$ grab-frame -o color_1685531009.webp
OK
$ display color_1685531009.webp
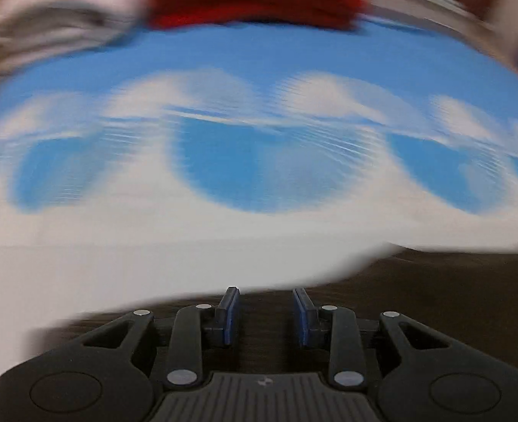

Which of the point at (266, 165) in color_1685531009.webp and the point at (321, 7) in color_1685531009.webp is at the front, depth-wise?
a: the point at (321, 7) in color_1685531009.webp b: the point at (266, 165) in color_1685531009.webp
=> b: the point at (266, 165) in color_1685531009.webp
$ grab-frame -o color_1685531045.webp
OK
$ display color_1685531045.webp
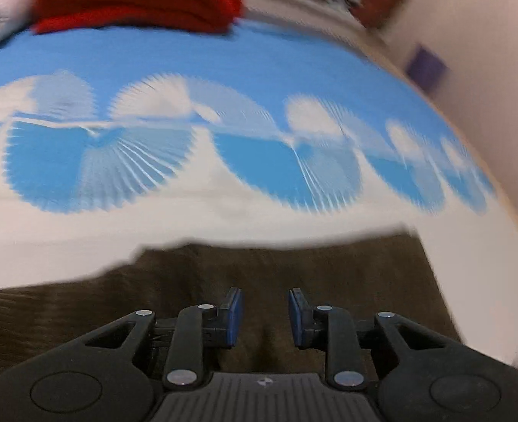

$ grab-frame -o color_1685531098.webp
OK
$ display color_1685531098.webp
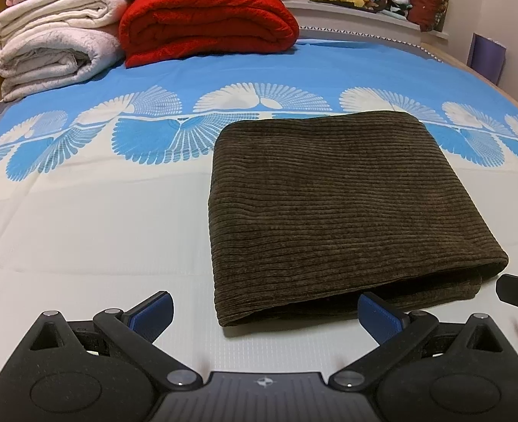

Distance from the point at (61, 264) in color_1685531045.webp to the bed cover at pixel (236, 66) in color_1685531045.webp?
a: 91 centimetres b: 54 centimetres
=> b: 54 centimetres
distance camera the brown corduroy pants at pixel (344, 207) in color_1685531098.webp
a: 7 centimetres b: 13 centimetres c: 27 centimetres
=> c: 27 centimetres
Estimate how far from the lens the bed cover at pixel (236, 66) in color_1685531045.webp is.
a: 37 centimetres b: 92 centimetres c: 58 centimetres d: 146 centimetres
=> c: 58 centimetres
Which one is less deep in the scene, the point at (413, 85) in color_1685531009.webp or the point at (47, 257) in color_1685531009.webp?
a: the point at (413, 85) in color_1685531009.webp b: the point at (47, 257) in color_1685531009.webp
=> b: the point at (47, 257) in color_1685531009.webp
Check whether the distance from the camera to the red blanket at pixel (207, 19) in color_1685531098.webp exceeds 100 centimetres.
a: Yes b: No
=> b: No
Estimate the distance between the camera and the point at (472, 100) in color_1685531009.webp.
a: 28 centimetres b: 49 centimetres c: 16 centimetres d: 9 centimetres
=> b: 49 centimetres
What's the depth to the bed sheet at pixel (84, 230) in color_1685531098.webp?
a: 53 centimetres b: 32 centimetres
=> b: 32 centimetres
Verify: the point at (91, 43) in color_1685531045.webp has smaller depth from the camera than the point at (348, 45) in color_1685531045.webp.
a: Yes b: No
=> a: Yes
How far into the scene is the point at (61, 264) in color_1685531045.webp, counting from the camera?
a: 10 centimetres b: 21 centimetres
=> b: 21 centimetres
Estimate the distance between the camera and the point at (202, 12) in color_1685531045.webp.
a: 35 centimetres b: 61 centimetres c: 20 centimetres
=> b: 61 centimetres
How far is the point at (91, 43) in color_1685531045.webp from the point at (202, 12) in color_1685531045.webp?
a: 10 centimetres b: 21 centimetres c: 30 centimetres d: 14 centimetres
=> c: 30 centimetres
